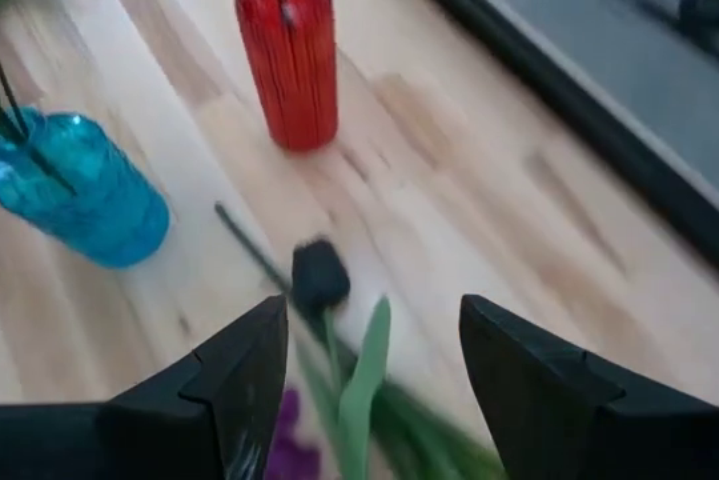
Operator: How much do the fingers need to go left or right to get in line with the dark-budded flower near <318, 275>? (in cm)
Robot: 2.0 centimeters to the left
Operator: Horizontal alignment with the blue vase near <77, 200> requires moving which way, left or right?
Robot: Left
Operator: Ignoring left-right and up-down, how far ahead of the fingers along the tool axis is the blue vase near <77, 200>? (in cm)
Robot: Approx. 11.5 centimeters
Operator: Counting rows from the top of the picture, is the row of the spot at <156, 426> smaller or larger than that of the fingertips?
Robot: Larger
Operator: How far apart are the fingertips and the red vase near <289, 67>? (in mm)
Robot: Approx. 184 millimeters
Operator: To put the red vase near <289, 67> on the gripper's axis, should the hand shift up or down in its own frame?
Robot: Up
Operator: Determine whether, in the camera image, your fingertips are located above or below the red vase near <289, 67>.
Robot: Below
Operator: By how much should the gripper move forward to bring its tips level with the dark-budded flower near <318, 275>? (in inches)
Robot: Approx. 5.2 inches
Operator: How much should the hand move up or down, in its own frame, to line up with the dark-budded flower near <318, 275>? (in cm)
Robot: 5.1 centimeters down
